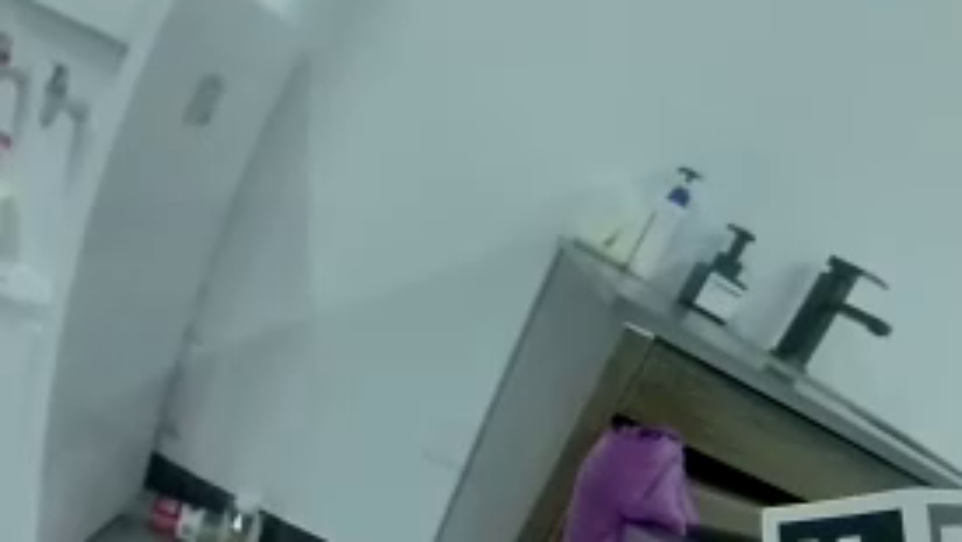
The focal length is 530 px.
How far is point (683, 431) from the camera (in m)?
0.324
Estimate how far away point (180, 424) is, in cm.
79.1
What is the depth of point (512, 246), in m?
0.767
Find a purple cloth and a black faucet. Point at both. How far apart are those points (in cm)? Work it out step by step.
Purple cloth: pixel (638, 470), depth ~ 31.0 cm
Black faucet: pixel (830, 295), depth ~ 75.7 cm
Offset across the image ~ 39.7 cm
Depth offset = 75.7 - 31.0 = 44.7 cm
Distance = sqrt(offset across the image**2 + depth offset**2) = sqrt(39.7**2 + 44.7**2) = 59.8 cm
